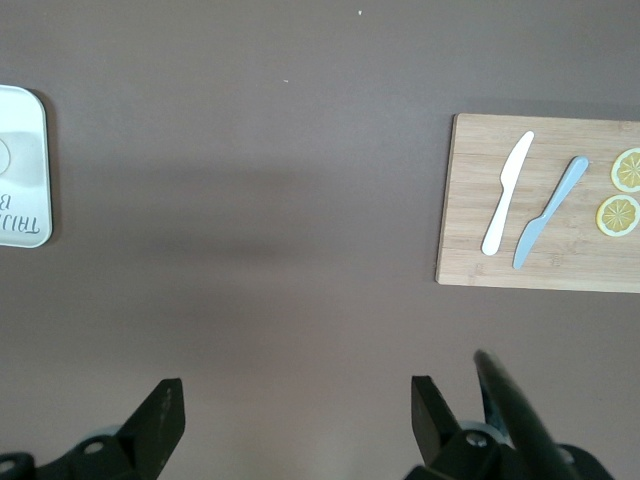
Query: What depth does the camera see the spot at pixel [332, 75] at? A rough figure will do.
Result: 51 centimeters
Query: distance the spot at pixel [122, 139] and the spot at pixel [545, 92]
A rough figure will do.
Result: 58 centimeters
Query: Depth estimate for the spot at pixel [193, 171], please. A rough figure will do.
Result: 54 centimeters
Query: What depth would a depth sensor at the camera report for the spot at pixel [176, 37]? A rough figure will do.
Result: 50 centimeters
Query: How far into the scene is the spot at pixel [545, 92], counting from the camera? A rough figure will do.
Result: 51 centimeters
